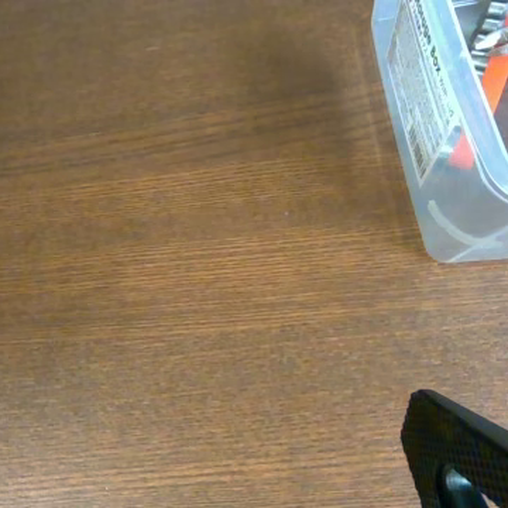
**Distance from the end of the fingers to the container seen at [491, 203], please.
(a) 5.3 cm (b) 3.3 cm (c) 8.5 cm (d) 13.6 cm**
d

